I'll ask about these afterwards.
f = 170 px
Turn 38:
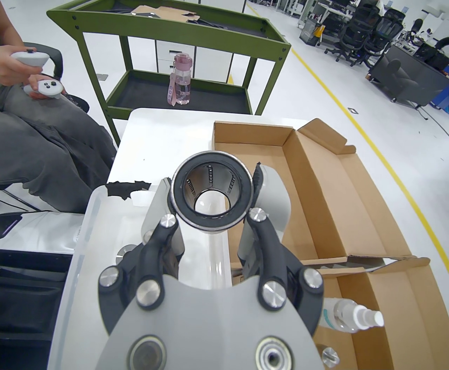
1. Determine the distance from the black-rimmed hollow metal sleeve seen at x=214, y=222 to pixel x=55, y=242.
Approximately 640mm.
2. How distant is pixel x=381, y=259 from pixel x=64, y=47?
Approximately 3157mm.
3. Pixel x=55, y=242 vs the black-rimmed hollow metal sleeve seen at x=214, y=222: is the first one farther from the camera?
Yes.
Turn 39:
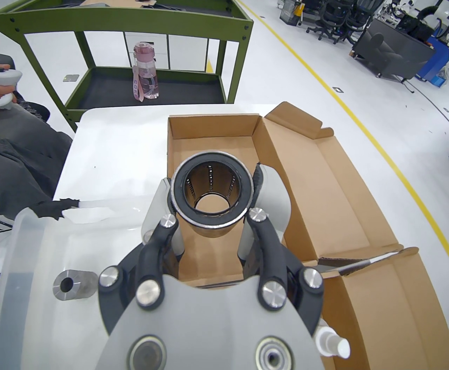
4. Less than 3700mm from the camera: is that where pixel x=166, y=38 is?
Yes.
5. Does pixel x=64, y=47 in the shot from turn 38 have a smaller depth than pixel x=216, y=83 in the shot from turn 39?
No.
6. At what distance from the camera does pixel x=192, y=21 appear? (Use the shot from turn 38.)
Approximately 638mm.
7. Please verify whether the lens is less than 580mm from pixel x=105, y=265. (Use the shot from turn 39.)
Yes.
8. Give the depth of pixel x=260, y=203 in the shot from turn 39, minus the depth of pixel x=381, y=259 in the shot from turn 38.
-144mm.
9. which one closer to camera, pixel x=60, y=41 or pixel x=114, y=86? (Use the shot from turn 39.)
Pixel x=114, y=86.
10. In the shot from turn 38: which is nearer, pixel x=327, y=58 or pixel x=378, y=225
Pixel x=378, y=225.
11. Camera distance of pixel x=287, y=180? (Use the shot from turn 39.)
Approximately 304mm.
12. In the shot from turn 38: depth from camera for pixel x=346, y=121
Approximately 1801mm.
